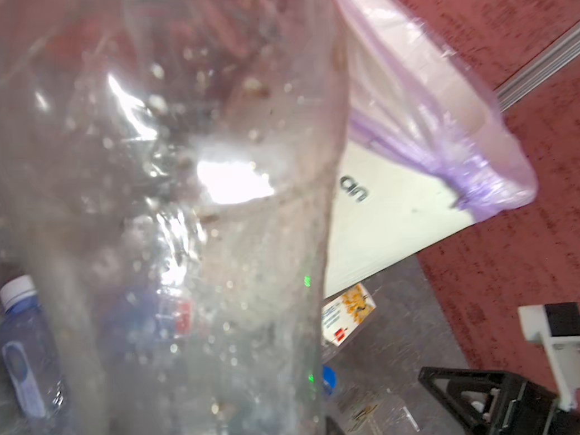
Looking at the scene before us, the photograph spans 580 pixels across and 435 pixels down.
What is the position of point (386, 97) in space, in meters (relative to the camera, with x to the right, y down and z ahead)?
(0.058, -0.071, 0.256)

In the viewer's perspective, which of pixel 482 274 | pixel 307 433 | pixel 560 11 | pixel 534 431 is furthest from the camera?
pixel 482 274

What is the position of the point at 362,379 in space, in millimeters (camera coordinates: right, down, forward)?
(96, 212, 553)

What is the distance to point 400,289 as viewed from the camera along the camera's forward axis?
2.505ft

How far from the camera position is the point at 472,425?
1.231 feet

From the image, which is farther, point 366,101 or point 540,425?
point 540,425

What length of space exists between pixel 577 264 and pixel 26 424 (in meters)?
0.85

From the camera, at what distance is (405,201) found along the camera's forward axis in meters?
0.29

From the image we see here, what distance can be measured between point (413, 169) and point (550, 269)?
64.2 cm

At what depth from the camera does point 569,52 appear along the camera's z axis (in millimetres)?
810

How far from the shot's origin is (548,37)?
0.80 meters

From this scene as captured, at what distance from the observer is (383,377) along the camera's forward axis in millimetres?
586

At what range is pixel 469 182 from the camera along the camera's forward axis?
0.28 meters

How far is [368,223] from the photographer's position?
0.31 metres

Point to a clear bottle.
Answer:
(164, 183)

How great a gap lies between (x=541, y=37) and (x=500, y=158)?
527mm

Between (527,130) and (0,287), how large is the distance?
930 mm

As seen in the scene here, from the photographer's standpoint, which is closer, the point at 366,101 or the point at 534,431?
the point at 366,101
